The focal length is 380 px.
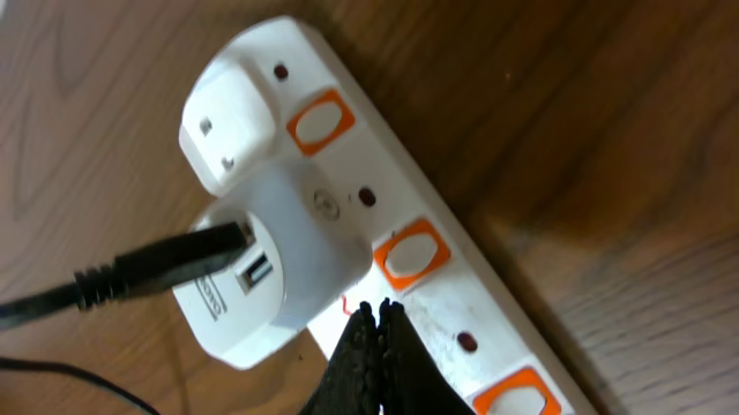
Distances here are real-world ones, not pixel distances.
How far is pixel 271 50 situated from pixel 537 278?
123 millimetres

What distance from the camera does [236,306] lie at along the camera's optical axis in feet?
0.362

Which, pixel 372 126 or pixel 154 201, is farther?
pixel 154 201

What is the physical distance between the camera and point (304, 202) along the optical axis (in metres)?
0.099

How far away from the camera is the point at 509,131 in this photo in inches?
4.92

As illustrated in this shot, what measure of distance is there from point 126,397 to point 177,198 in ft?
0.555

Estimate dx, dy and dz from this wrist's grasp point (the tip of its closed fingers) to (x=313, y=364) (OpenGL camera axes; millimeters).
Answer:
(-25, -42, -86)

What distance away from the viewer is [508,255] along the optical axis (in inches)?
5.12

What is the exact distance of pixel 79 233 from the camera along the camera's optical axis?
0.895 feet

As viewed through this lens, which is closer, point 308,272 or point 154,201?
point 308,272

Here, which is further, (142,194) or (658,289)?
(142,194)

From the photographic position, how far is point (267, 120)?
133 mm

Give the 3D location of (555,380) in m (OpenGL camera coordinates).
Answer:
(0.057, -0.053, -0.112)

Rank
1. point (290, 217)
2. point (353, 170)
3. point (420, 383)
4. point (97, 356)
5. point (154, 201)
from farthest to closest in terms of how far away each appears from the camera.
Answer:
point (97, 356) > point (154, 201) > point (353, 170) > point (290, 217) > point (420, 383)

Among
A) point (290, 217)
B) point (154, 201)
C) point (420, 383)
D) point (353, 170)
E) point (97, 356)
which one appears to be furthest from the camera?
point (97, 356)

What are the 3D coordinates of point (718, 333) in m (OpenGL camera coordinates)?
(0.101, -0.037, -0.107)

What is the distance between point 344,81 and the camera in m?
0.134

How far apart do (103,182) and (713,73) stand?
1.007ft

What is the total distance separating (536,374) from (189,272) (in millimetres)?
103

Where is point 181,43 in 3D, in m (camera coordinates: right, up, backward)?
(-0.096, 0.085, -0.195)

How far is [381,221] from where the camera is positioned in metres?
0.123

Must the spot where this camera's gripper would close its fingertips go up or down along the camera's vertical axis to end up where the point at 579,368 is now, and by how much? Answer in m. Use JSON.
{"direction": "down", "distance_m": 0.019}

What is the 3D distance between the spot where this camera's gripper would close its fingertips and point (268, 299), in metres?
0.029

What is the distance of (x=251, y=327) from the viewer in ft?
0.358

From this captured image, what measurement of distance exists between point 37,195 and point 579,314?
37.8cm

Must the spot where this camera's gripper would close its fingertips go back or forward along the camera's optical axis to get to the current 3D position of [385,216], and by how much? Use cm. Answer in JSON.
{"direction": "forward", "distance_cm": 2.8}

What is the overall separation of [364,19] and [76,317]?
315 mm
